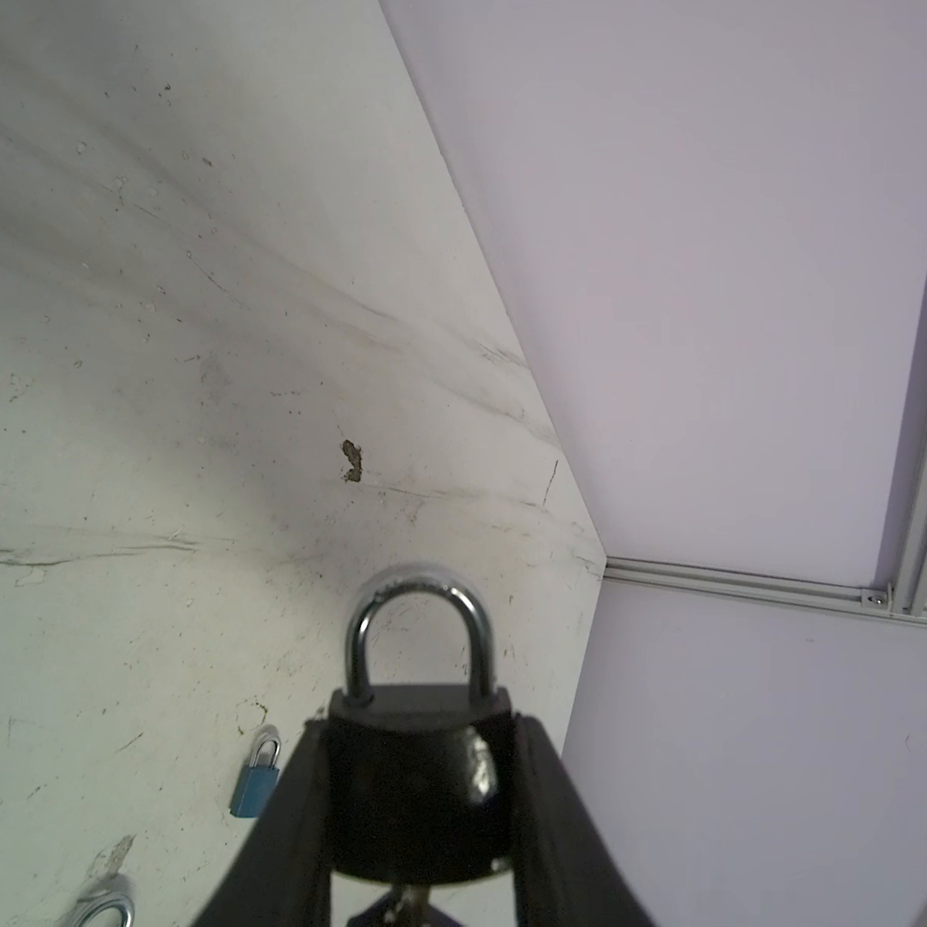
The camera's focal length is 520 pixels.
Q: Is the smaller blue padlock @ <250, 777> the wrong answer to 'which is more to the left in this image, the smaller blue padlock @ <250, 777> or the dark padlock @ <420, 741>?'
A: No.
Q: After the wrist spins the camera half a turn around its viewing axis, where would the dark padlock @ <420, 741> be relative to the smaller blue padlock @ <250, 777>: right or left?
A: Left.
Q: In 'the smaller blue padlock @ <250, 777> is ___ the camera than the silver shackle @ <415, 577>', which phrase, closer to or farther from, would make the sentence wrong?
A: Closer to.
